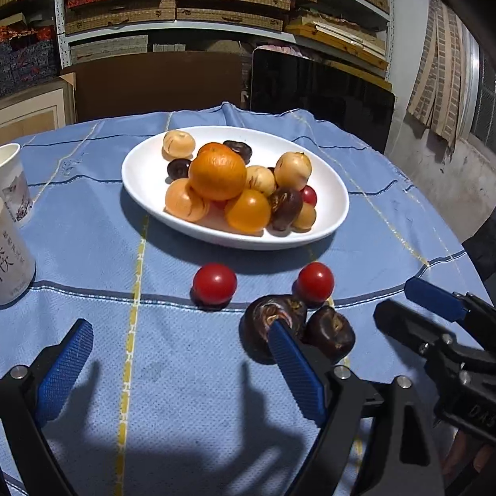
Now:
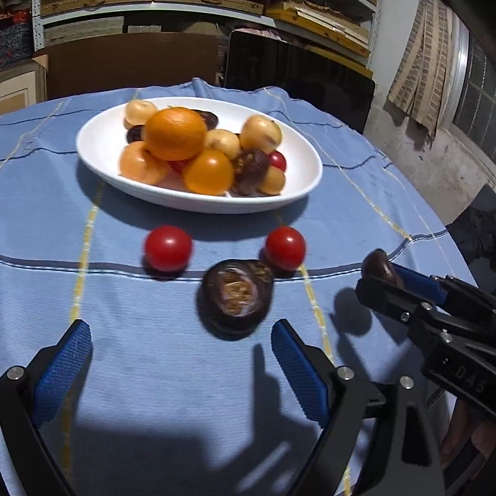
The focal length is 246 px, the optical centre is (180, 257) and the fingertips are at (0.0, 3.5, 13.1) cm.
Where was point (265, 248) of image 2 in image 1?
[297, 282]
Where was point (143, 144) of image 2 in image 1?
[187, 182]
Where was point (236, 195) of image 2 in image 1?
[272, 232]
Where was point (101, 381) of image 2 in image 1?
[155, 399]
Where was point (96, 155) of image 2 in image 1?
[140, 188]
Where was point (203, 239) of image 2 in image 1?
[242, 272]
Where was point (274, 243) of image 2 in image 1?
[306, 278]
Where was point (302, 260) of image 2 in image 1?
[330, 293]
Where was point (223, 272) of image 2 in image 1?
[264, 307]
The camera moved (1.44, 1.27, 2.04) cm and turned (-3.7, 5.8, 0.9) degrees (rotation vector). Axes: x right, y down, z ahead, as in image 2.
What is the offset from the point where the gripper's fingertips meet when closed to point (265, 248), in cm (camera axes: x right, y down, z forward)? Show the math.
Same point in image 1: (297, 282)
Lens distortion: too large to triangulate
Depth: about 15.9 cm
Right of the camera: about 5.8 cm
Down from the camera: about -0.6 cm
Offset = (right, down, depth) - fingertips = (5.8, -0.6, 15.9) - (0.0, 3.5, 13.1) = (5.8, -4.1, 2.8) cm
If I closed now, would that point be between the fingertips? no
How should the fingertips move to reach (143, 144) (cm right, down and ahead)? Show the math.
Same point in image 1: (187, 182)
Lens distortion: too large to triangulate
Depth: about 18.4 cm
Right of the camera: about -3.0 cm
Down from the camera: about -9.2 cm
Offset = (right, down, depth) - fingertips = (-3.0, -9.2, 18.4) - (0.0, 3.5, 13.1) = (-3.0, -12.7, 5.3) cm
If I closed now, would that point be between the fingertips? no
